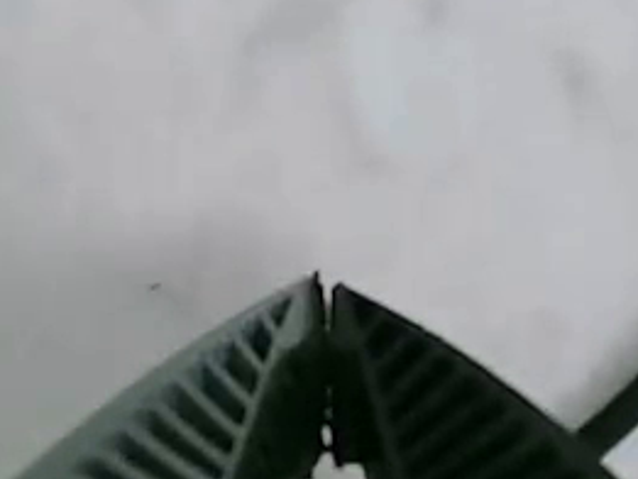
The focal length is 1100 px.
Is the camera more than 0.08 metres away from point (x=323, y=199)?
yes
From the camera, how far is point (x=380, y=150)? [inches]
5.6 inches
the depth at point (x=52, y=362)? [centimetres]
14.8 centimetres
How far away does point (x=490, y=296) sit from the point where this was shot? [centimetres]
13.8 centimetres
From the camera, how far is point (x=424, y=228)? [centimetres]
14.0 centimetres
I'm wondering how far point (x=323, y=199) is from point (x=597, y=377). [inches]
1.6 inches
